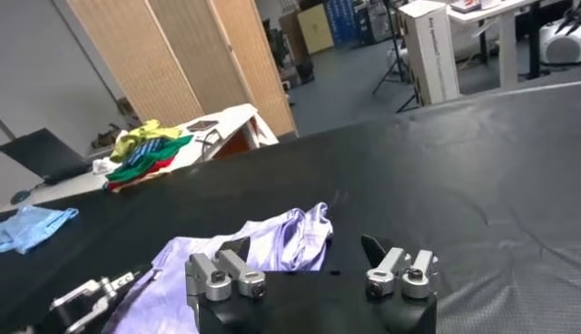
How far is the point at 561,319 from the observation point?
22.5 centimetres

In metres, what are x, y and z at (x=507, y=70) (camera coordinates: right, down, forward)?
(0.961, -0.454, 1.317)

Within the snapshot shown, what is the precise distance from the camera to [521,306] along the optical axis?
24.2 centimetres

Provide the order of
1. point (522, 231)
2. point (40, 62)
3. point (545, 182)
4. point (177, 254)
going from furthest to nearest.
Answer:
point (40, 62)
point (177, 254)
point (545, 182)
point (522, 231)

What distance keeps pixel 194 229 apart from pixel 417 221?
1.271 feet

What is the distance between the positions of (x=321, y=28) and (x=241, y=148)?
23.071 feet

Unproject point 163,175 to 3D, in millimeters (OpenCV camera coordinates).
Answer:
(-389, 10, 903)

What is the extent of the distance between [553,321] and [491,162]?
23.1cm

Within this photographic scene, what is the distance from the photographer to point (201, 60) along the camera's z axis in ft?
7.691

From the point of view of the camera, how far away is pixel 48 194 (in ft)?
4.405

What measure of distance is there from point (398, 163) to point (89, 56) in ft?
15.682

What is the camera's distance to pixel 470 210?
348mm

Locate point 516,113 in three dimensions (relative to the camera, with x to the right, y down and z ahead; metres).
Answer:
(0.360, -0.094, 0.476)

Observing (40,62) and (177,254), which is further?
(40,62)

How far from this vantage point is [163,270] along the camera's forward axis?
44.8cm

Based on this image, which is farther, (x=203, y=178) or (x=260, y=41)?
(x=260, y=41)

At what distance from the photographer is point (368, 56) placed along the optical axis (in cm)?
508.6

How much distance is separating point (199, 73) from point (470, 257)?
8.128 ft

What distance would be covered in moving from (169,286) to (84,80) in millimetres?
4528

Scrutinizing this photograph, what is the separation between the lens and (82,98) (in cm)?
382.6

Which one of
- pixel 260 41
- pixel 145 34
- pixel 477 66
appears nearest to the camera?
pixel 145 34

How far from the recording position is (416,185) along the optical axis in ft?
1.386

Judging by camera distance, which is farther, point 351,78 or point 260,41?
point 351,78
